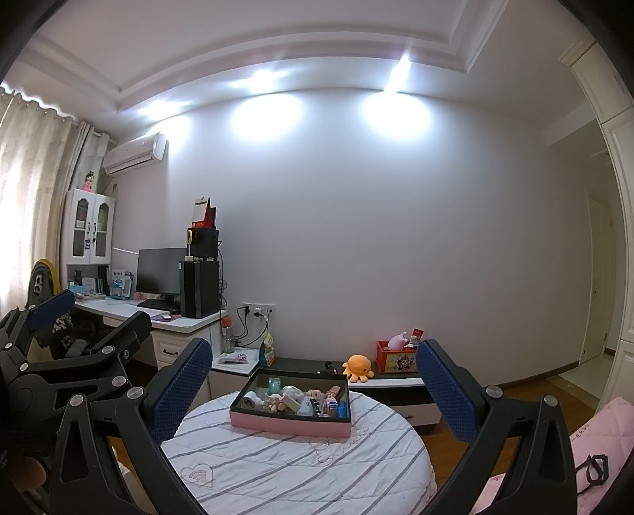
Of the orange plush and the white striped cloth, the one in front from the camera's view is the white striped cloth.
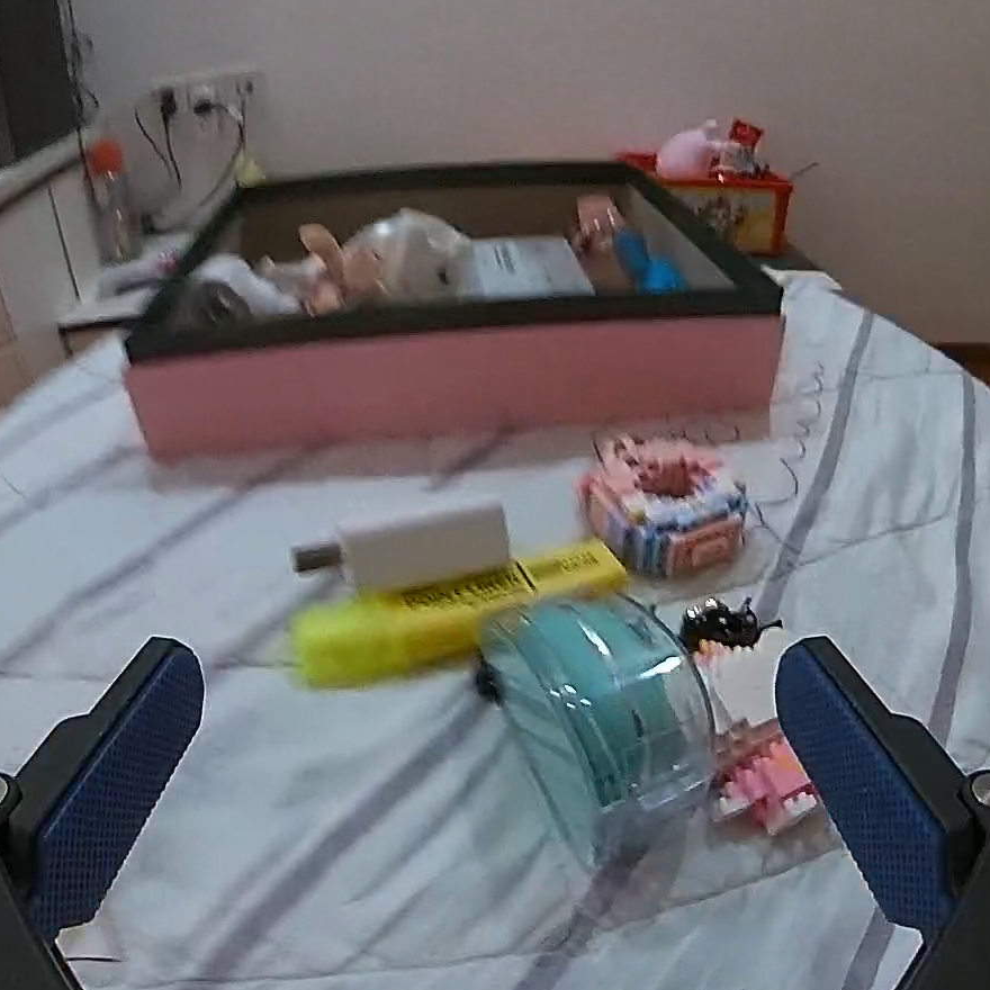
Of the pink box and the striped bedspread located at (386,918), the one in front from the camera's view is the striped bedspread.
